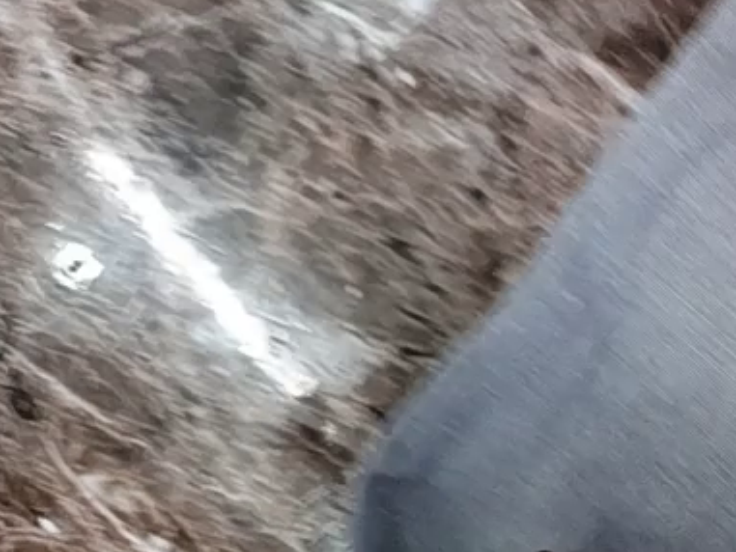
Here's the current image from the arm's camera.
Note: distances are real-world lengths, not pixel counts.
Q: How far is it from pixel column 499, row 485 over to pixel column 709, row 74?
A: 3.4 inches
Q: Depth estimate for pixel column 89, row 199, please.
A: 5.3 inches
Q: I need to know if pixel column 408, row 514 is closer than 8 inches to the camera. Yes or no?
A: yes
